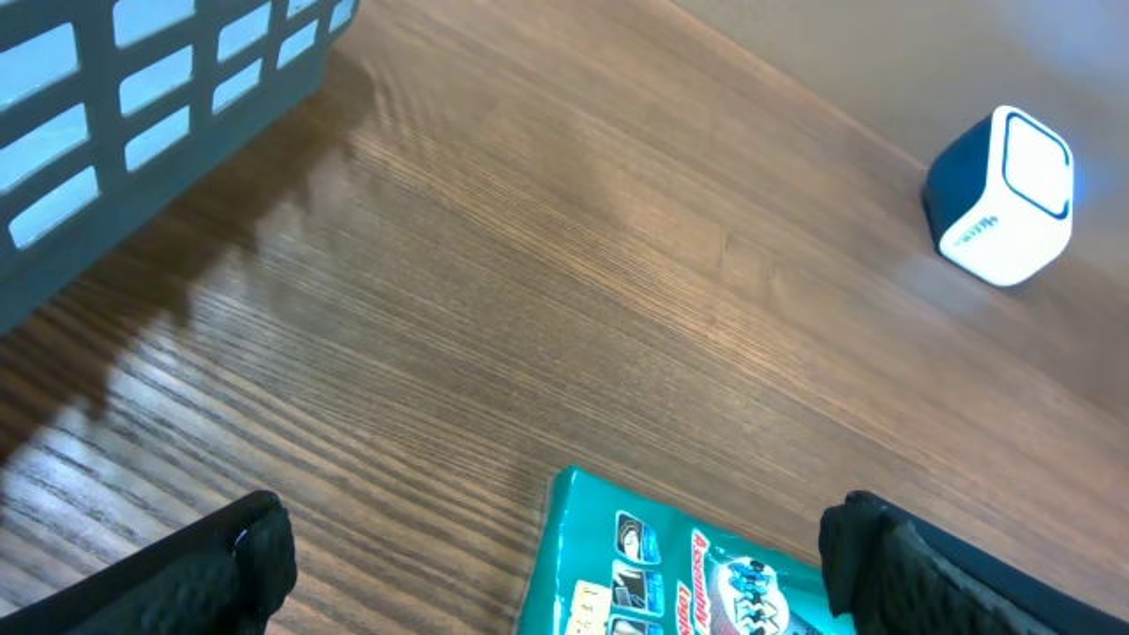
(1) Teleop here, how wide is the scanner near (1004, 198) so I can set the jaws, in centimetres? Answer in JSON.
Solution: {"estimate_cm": 12.2}
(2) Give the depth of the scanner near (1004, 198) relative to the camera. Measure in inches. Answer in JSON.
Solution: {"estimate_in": 17.2}
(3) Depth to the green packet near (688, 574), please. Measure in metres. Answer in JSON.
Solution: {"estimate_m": 0.203}
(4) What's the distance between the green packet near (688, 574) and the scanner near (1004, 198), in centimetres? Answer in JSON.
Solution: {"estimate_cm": 41.9}
